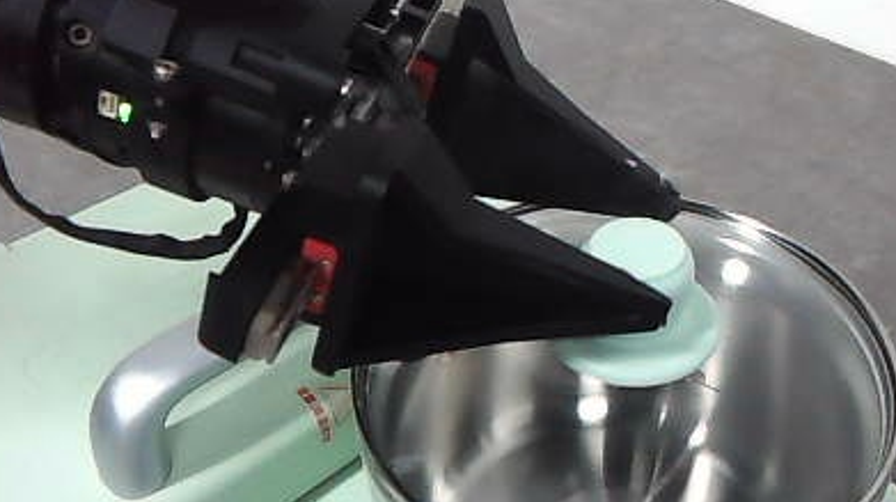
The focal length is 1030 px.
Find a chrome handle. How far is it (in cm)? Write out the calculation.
Position in the image: (134, 402)
Edges: (106, 483), (194, 322)
Size in pixels = sqrt((194 - 106)**2 + (483 - 322)**2) = 183 px
Real size ~ 5.6 cm
Distance = focal length * real size / size in pixels = 1030 * 5.6 / 183 = 31.5 cm
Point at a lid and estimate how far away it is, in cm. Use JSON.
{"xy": [761, 418], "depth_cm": 32.8}
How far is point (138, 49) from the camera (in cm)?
22.9
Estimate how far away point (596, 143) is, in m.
0.292
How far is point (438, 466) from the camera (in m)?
0.312
